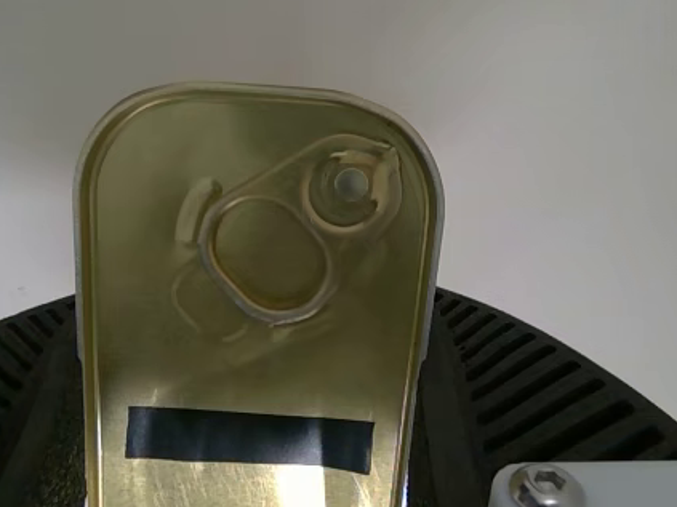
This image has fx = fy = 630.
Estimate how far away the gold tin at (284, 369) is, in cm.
9.7
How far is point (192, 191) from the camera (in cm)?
9.2
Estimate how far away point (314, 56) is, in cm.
18.2
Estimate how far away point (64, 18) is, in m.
0.17
